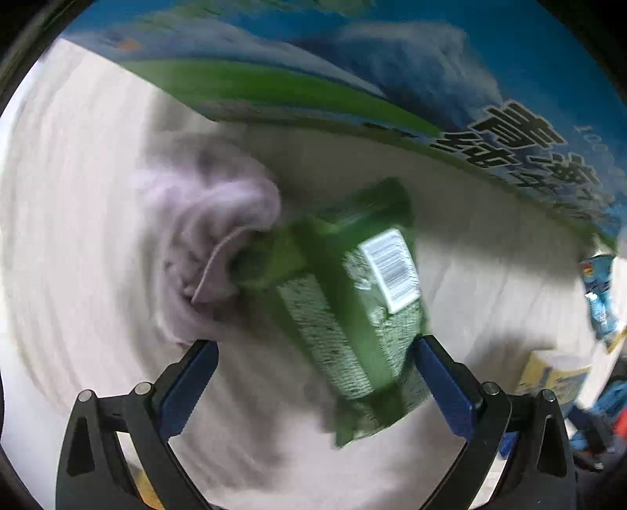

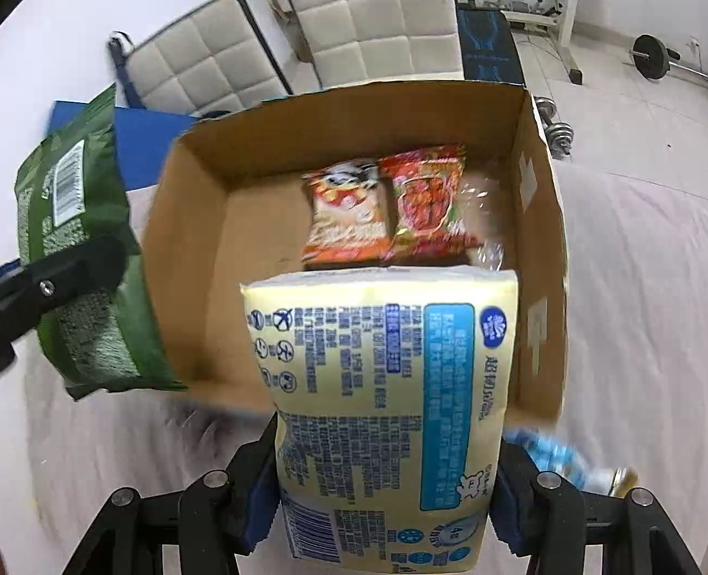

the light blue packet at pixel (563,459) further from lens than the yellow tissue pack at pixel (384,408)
yes
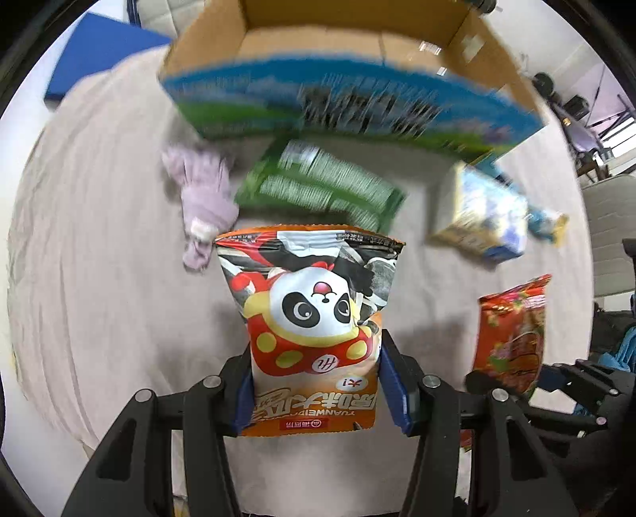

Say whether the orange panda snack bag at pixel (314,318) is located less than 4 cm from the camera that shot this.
no
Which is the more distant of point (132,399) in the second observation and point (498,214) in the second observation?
Between point (132,399) in the second observation and point (498,214) in the second observation, the one lying at greater depth is point (132,399) in the second observation.
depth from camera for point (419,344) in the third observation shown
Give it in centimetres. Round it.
Point (419,344) in the third observation shown has a depth from the camera of 23 cm.
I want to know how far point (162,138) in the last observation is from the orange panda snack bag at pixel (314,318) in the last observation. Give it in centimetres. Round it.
A string stretched from point (162,138) in the last observation to the orange panda snack bag at pixel (314,318) in the last observation would measure 33 cm.
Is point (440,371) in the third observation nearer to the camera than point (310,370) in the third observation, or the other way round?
From the camera's viewpoint, the closer of point (310,370) in the third observation and point (440,371) in the third observation is point (310,370) in the third observation.
